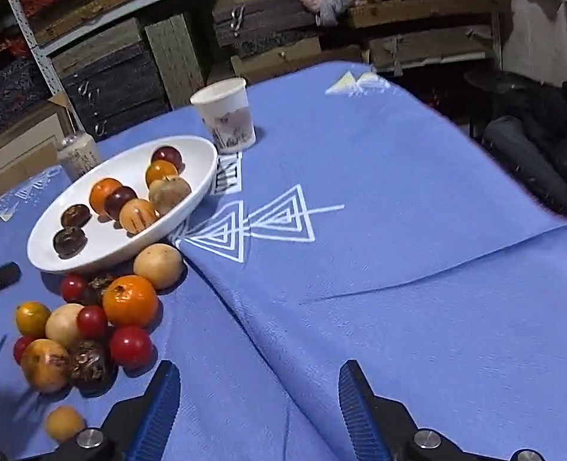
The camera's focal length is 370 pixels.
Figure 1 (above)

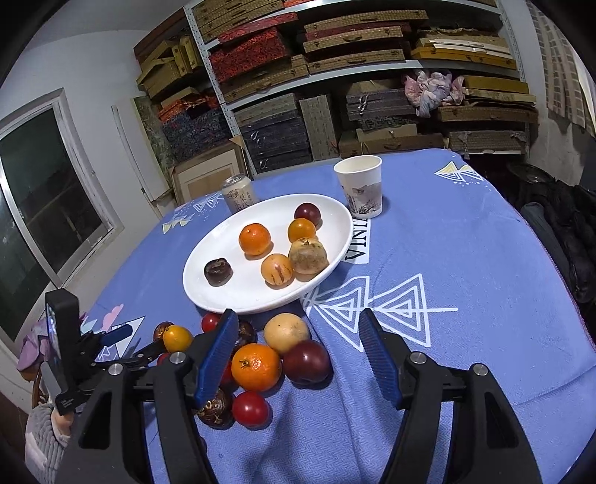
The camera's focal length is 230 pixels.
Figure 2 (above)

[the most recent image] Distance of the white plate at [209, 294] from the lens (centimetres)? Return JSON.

{"answer_cm": 29.0}

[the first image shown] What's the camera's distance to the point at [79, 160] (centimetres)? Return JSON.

{"answer_cm": 47.5}

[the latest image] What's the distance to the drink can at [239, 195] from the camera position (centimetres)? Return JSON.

{"answer_cm": 41.7}

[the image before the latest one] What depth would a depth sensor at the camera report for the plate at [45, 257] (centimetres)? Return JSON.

{"answer_cm": 34.8}

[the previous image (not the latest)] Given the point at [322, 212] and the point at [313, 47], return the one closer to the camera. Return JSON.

{"answer": "point at [322, 212]"}

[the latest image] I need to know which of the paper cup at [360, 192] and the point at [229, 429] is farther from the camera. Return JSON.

{"answer": "paper cup at [360, 192]"}

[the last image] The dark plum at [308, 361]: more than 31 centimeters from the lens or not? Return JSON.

{"answer": false}

